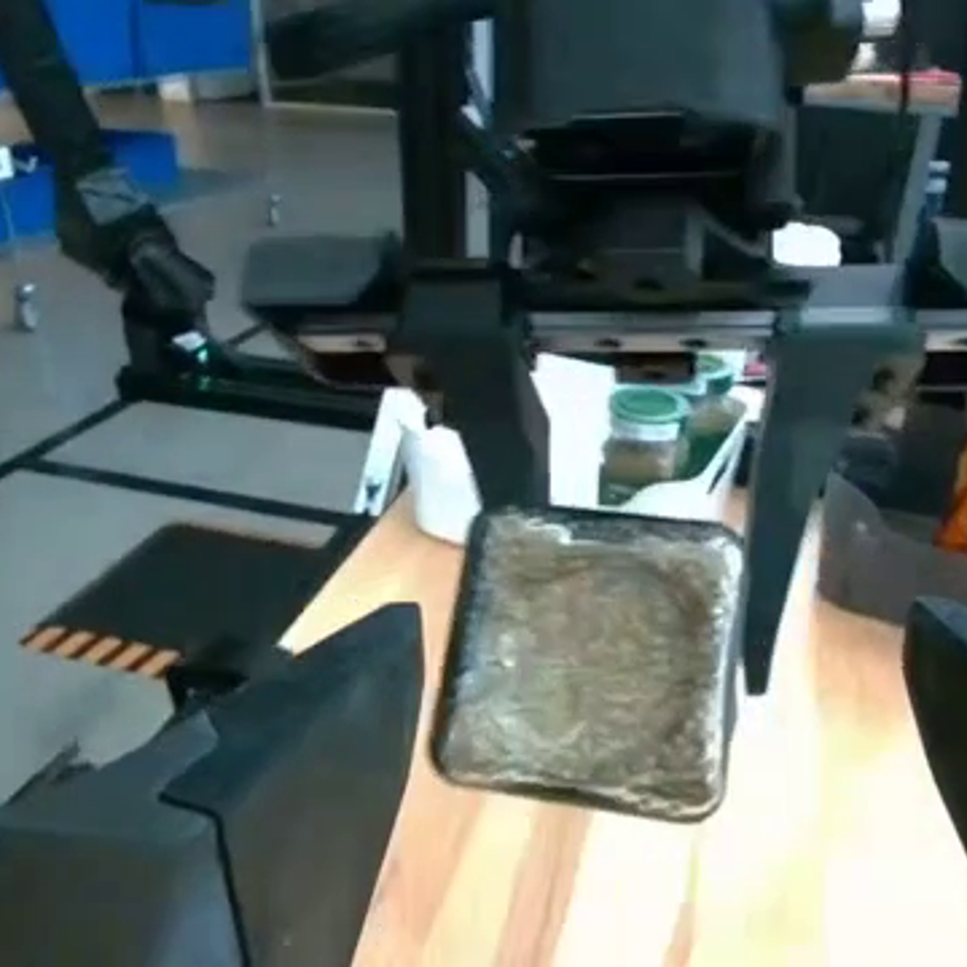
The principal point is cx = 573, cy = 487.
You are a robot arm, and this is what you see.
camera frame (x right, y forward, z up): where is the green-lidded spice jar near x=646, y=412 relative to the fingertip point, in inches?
(1.1, 14.5, 2.3)

